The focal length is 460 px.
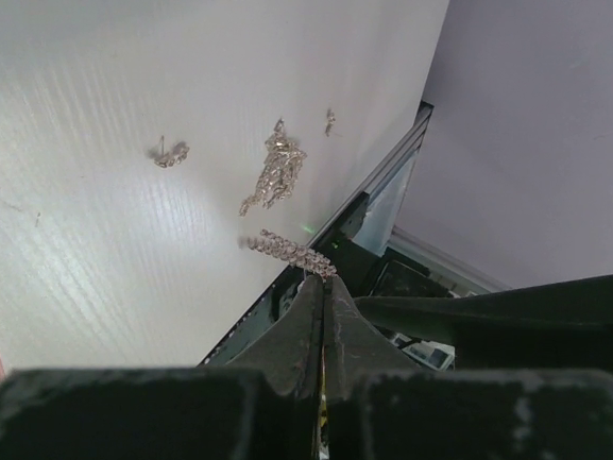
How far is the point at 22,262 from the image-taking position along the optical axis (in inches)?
7.77

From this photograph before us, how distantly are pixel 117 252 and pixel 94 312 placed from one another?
37 millimetres

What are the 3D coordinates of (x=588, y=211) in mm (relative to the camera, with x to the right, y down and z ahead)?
(430, -28, 672)

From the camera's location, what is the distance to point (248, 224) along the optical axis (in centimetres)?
36.3

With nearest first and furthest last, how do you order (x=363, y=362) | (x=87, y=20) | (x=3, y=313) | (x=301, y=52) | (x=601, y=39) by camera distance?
(x=363, y=362) < (x=87, y=20) < (x=3, y=313) < (x=301, y=52) < (x=601, y=39)

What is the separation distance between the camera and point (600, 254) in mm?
706

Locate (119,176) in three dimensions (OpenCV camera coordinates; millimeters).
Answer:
(-88, -25, 220)

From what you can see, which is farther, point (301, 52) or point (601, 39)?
point (601, 39)

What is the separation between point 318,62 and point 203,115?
0.120 meters

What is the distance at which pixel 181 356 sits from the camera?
375mm

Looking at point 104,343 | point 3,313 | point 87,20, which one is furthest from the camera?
point 104,343

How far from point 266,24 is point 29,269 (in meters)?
0.175

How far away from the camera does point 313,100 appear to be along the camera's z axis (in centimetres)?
35.4

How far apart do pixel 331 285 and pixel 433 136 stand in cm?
66.3

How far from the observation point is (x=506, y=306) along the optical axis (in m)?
0.173

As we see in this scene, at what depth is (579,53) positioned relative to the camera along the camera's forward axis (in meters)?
0.545

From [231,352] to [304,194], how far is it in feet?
0.561

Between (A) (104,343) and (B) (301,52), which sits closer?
(A) (104,343)

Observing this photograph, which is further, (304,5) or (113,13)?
(304,5)

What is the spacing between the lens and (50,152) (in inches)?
7.21

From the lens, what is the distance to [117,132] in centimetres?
20.7

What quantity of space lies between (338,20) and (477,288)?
0.704 m

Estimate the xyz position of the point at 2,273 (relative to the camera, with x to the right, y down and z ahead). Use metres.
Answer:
(-0.124, 0.018, 0.191)
